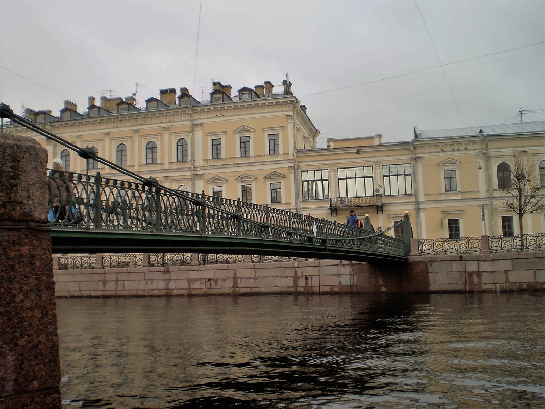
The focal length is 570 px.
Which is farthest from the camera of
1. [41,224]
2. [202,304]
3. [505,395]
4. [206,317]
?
[202,304]

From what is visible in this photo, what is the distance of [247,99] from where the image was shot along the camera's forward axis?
32.3 meters

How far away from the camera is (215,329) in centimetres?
1160

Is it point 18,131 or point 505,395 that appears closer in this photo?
point 505,395

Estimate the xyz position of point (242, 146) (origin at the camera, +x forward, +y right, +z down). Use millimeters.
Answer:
(31562, -1669, -3169)

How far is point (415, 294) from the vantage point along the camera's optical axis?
19.7 m

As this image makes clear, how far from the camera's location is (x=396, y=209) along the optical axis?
96.8ft

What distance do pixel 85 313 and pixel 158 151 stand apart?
56.7 ft

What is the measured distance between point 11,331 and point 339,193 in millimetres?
27736

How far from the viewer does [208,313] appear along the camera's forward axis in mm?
15172

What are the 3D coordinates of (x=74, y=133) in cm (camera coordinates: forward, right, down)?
(3375, -1165, -417)

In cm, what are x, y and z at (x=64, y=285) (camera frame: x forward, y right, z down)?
(2427, -881, 343)

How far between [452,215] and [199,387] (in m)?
25.1

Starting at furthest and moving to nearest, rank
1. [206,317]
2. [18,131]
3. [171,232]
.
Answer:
[18,131] > [206,317] > [171,232]

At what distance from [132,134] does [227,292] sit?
14.6 metres

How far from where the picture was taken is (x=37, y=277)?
10.3 feet

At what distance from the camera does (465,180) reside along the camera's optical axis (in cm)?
2905

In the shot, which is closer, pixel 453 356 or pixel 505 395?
pixel 505 395

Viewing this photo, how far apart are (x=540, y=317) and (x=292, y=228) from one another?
5320 millimetres

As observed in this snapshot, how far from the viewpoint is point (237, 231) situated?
10.3 metres

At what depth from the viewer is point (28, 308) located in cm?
308

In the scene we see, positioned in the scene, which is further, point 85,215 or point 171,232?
point 171,232

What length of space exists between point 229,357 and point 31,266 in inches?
209
